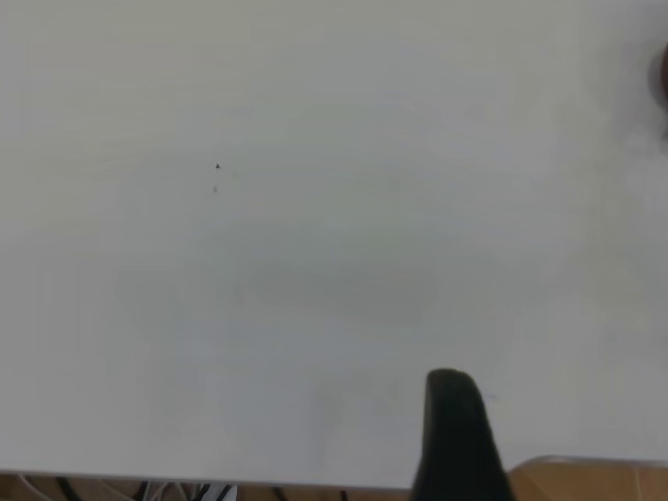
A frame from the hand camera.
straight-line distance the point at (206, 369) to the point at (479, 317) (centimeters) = 19.3
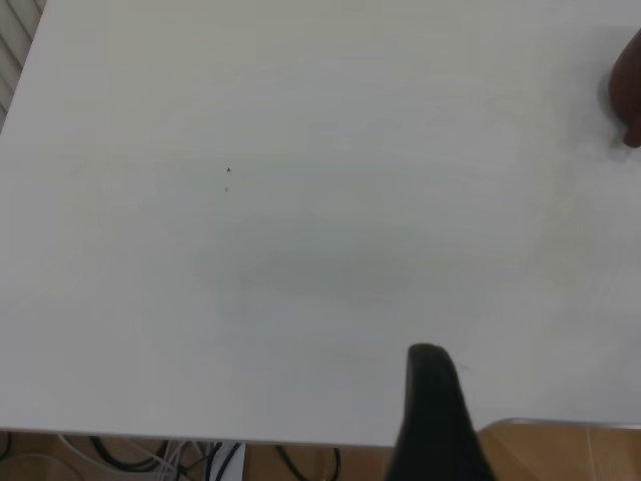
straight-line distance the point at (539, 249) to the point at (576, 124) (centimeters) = 13.7
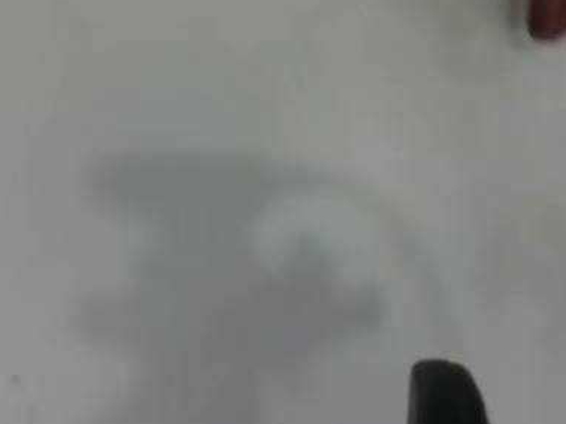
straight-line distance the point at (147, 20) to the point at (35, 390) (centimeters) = 22.6
